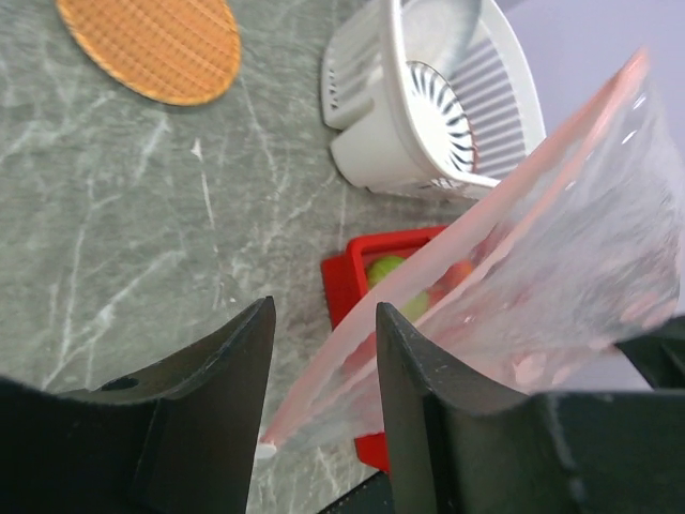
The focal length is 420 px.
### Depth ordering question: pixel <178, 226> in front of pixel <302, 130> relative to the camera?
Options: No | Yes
Yes

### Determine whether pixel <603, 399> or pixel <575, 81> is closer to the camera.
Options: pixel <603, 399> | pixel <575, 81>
pixel <603, 399>

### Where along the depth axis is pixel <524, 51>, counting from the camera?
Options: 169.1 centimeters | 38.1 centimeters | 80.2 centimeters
80.2 centimeters

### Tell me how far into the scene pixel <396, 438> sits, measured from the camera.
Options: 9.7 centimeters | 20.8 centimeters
9.7 centimeters

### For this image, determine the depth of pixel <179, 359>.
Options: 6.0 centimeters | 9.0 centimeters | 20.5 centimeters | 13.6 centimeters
9.0 centimeters

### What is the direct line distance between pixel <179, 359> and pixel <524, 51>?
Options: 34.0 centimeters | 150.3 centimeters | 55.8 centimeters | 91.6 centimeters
91.6 centimeters

